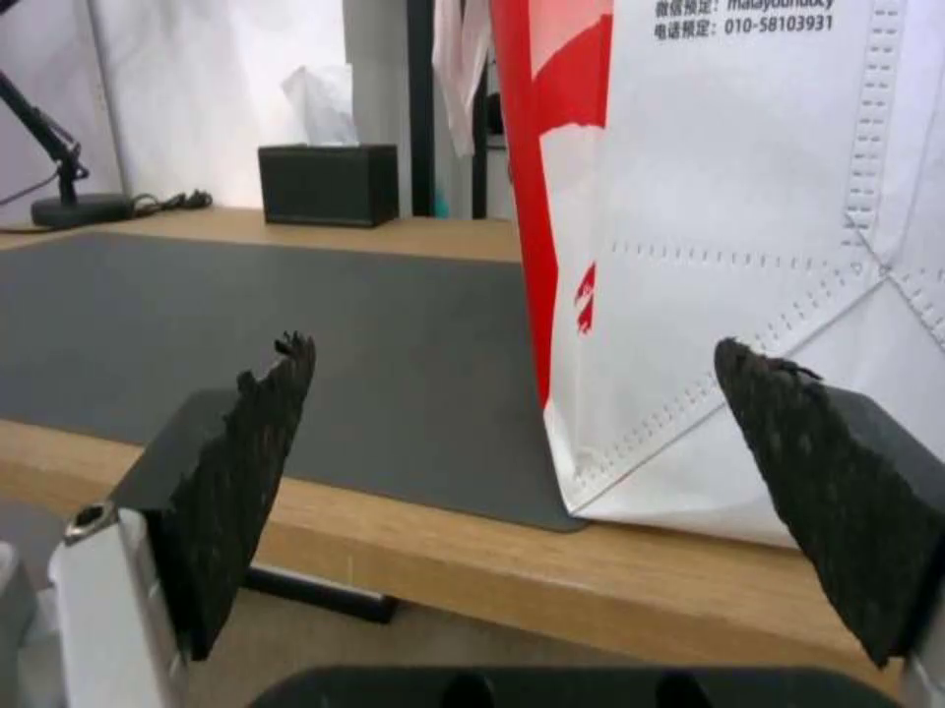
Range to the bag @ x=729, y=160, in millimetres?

around 192mm

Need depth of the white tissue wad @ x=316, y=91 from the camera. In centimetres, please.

around 80cm

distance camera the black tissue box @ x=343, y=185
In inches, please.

around 31in

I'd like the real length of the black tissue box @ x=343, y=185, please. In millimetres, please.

around 228mm

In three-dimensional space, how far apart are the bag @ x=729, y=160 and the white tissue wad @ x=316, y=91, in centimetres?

around 76cm

